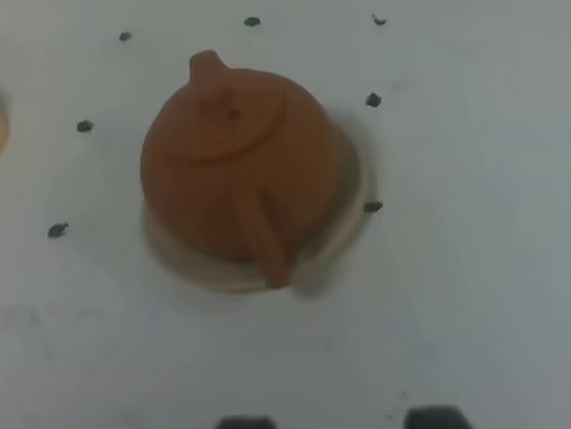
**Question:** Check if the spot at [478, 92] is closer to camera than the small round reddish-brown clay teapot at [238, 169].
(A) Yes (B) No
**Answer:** B

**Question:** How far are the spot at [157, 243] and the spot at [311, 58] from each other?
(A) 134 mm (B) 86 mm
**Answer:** A

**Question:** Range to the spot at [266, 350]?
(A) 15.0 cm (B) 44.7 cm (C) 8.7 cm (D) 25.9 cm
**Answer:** B

